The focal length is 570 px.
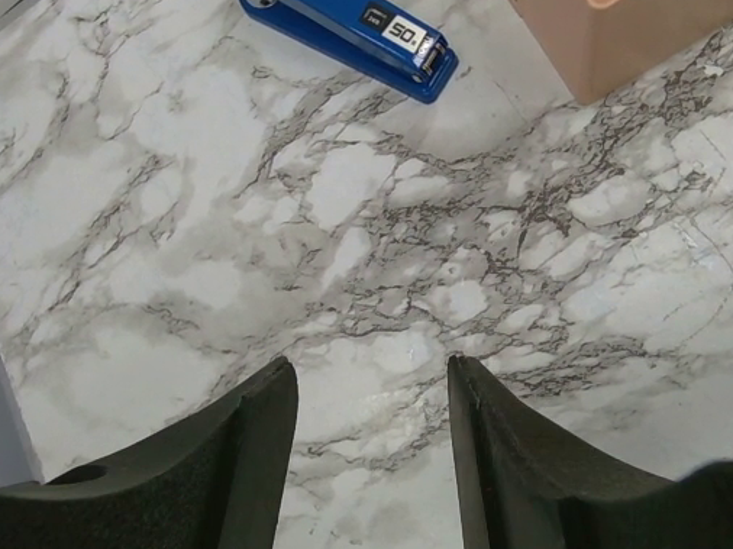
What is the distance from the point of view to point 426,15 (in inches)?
13.19

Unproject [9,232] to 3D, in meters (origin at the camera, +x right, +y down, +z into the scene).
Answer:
(-0.247, -0.029, 0.407)

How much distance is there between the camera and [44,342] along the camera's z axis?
38.4cm

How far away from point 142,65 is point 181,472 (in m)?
0.380

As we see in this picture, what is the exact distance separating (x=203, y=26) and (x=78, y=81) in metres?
0.100

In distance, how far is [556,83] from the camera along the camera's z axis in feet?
1.002

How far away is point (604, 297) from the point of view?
0.281 meters

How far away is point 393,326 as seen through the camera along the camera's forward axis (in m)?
0.313

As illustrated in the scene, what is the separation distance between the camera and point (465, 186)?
31.2cm

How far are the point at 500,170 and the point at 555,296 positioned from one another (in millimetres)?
75

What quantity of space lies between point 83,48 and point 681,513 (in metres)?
0.468

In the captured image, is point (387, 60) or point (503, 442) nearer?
point (503, 442)

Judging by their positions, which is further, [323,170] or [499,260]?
[323,170]

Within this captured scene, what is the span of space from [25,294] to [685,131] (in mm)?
419

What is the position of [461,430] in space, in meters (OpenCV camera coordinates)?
(0.021, 0.034, 0.122)

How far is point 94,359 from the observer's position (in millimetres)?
370

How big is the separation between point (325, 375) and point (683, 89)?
0.798 ft

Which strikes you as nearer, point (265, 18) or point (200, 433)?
point (200, 433)

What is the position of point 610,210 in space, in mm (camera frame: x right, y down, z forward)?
(126, -33, 287)

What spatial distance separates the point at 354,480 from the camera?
30.7 centimetres

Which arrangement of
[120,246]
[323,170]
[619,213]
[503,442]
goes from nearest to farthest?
1. [503,442]
2. [619,213]
3. [323,170]
4. [120,246]

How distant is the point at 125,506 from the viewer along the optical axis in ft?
0.185

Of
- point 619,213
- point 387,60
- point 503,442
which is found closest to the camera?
point 503,442
